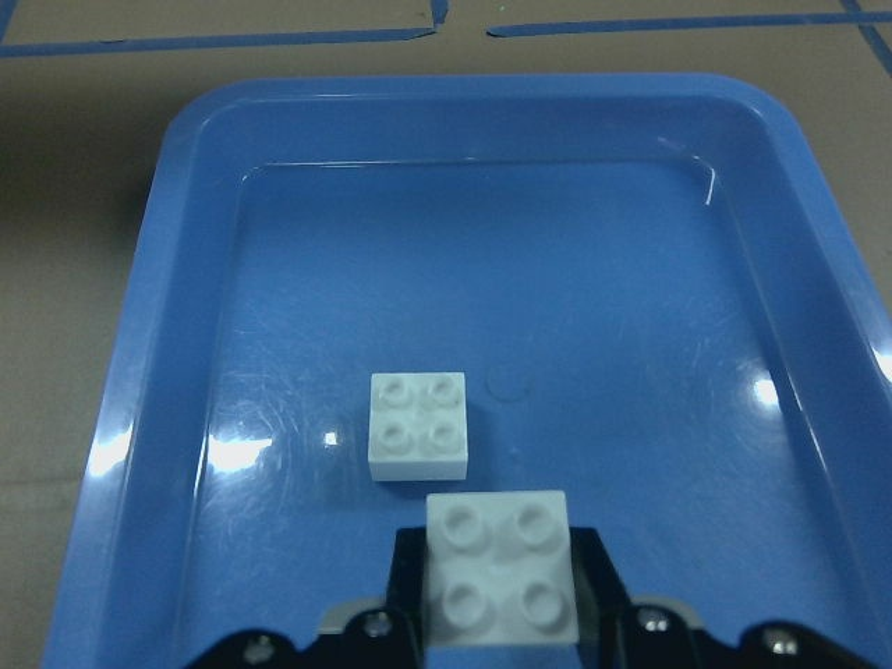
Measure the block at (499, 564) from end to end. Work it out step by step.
Physical size ≈ 3.1 cm
Endpoints: (498, 492), (502, 644)
Size in the image = √((502 − 498)² + (644 − 492)²) = 152 px
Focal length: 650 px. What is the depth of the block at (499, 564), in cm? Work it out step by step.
Depth = focal length × physical size ÷ size in the image = 650 × 3.1 ÷ 152 = 13.3 cm
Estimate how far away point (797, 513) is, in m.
0.218
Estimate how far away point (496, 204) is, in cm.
28.6
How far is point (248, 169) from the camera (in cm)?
29.0
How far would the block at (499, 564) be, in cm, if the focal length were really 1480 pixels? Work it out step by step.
Depth = focal length × physical size ÷ size in the image = 1480 × 3.1 ÷ 152 = 30.2 cm
